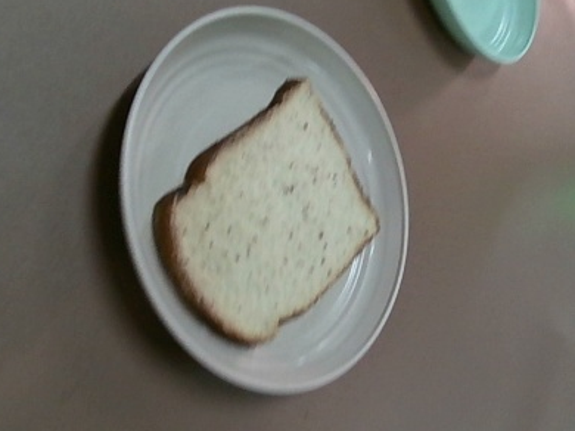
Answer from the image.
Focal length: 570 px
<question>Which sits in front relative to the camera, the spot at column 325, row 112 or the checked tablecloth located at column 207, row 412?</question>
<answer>not in this picture</answer>
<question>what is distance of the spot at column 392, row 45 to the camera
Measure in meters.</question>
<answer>around 0.429 m</answer>
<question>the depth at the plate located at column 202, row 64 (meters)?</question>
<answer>around 0.292 m</answer>
